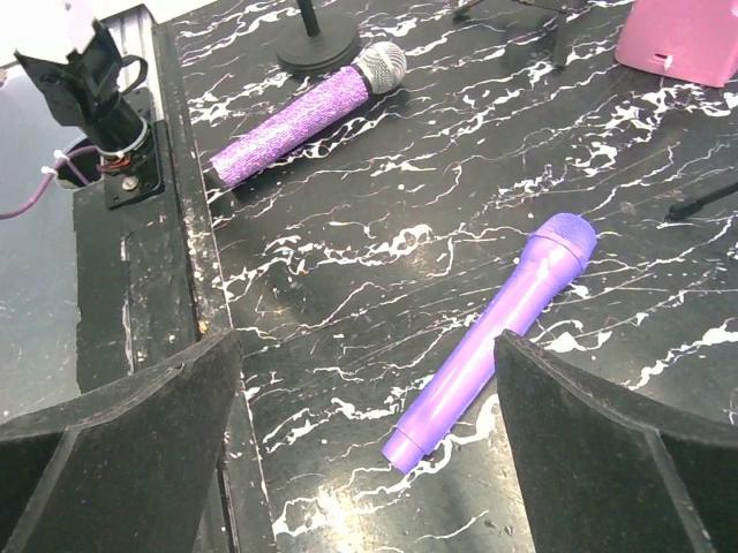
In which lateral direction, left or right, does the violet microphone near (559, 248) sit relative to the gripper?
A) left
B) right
B) right
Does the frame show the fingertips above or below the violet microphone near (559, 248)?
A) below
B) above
A) below
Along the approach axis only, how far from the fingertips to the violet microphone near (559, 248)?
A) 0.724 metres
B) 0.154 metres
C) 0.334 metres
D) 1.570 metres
B) 0.154 metres
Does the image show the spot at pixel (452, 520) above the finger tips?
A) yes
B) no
B) no
